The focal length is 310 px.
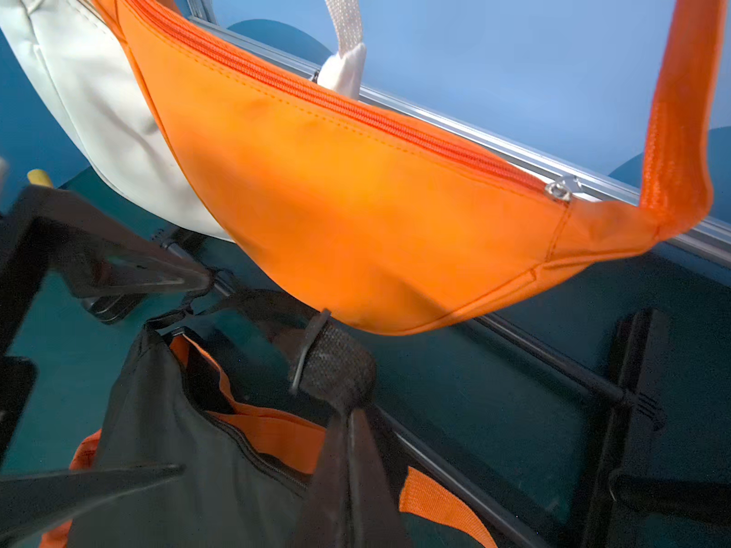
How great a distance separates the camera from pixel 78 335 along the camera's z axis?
14.68 inches

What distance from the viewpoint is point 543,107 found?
41.3cm

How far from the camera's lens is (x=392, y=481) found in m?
0.074

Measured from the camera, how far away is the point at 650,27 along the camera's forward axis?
0.319 meters

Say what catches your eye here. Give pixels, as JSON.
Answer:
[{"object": "buckle", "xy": [312, 337]}]

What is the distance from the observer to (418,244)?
0.173 meters

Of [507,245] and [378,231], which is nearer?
[507,245]

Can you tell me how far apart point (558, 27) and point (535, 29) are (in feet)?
0.076

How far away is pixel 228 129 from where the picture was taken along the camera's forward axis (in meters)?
0.165

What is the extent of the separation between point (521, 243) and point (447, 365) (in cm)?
25.6

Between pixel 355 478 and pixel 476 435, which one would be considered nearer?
pixel 355 478

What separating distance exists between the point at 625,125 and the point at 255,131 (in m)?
0.433

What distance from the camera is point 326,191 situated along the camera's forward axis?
0.554 ft

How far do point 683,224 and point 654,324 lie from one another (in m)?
0.349

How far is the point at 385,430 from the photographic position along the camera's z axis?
0.291 ft

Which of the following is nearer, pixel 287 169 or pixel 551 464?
pixel 287 169

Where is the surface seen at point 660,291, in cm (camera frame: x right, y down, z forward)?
(38.8, 2.1, 44.6)

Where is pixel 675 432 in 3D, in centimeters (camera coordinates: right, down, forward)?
(33.0, 15.9, 36.8)
